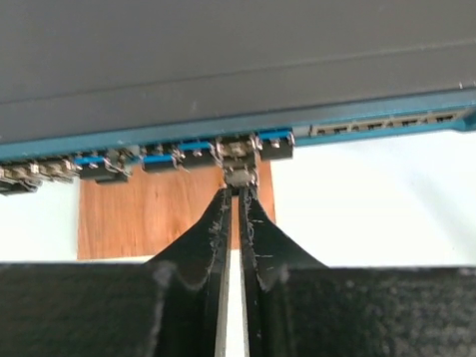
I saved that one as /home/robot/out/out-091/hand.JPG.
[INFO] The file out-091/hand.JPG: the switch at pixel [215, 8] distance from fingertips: 71 millimetres
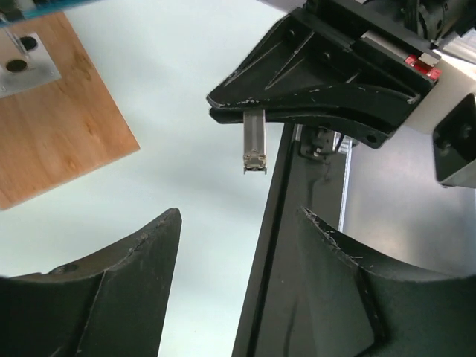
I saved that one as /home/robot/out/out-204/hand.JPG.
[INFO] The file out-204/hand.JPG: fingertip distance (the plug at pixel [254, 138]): 57 millimetres
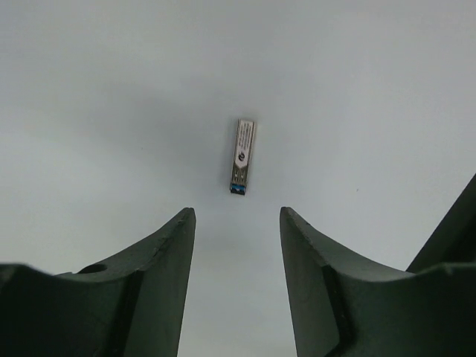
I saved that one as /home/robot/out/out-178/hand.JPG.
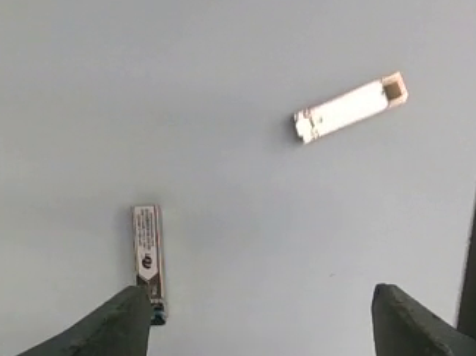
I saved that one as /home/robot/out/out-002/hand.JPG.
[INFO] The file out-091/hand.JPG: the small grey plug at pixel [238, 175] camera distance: 143 millimetres
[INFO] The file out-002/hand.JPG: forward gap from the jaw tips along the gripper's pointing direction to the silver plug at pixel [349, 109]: 143 millimetres
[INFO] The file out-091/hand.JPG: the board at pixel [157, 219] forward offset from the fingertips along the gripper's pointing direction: 131 millimetres
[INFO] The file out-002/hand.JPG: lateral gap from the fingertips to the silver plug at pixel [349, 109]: 42 millimetres right
